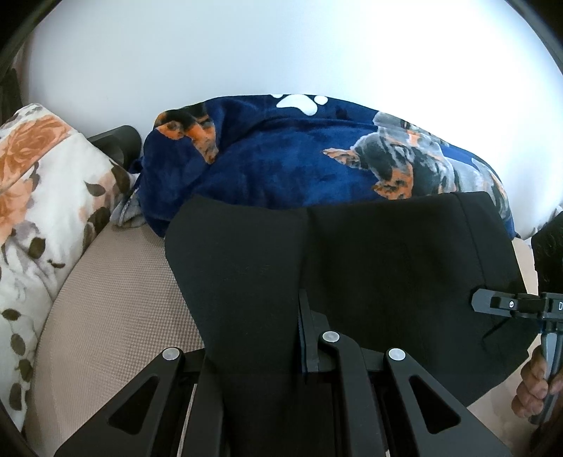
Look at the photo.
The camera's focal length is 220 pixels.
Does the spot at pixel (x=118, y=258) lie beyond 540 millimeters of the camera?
No

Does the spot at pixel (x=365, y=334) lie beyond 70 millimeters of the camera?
Yes

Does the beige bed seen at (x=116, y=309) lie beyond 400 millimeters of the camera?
No

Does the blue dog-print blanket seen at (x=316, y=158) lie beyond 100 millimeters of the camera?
Yes

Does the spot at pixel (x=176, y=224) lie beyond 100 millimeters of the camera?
Yes

